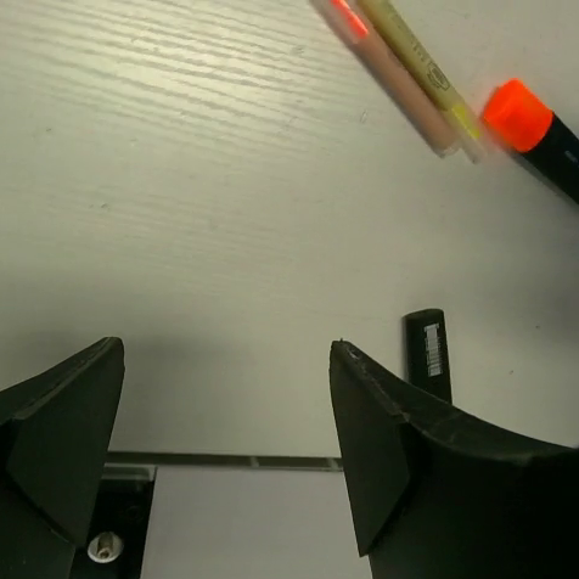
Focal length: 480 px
The axial distance from the jaws to the yellow highlighter is 17.0 centimetres.
Measured left/right from the fingertips, the yellow highlighter sits 9.1 centimetres to the right.
